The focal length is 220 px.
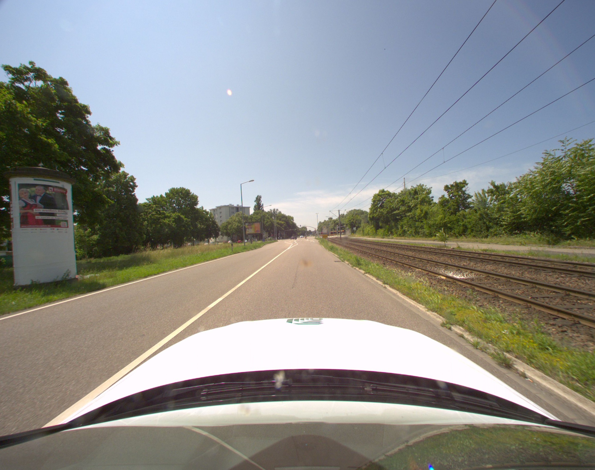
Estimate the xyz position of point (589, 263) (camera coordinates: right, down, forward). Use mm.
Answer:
(9540, 986, 7385)

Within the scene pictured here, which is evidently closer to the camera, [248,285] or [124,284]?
[248,285]

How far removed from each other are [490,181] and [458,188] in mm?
5822

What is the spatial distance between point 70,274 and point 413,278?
11.7m

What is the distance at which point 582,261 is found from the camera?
8.42 meters

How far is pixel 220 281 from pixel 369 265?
244 inches

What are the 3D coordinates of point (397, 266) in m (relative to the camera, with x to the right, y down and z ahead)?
(4.17, 1.43, 9.75)

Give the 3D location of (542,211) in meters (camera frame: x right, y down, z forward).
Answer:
(16.68, -1.51, 15.44)

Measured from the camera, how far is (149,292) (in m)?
6.70

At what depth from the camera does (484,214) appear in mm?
21976

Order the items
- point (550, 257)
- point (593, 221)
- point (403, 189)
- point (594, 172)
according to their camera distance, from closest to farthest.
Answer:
point (550, 257), point (594, 172), point (593, 221), point (403, 189)

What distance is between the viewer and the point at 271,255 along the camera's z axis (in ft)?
59.2

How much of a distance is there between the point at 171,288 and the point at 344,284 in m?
5.50

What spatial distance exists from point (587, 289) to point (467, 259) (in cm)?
554

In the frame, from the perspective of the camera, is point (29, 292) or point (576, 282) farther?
point (29, 292)

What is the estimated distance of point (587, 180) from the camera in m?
12.9

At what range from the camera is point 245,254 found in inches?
811

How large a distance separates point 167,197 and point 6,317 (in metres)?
77.8

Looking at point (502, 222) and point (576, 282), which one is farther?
point (502, 222)

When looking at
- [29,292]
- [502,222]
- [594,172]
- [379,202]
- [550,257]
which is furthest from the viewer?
[379,202]

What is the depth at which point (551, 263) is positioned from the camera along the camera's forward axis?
8458 mm

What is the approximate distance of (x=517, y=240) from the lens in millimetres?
17677

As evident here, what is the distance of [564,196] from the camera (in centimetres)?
1471
